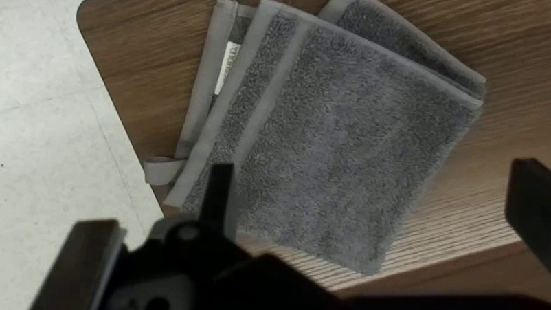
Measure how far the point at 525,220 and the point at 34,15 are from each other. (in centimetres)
approx 113.0 centimetres
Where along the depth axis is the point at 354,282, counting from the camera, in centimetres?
Roughly 45.0 centimetres.
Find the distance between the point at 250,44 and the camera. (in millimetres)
That's 347 millimetres.
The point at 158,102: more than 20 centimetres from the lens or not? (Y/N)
Y
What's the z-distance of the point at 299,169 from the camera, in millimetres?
395 millimetres.
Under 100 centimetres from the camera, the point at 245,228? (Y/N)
Y
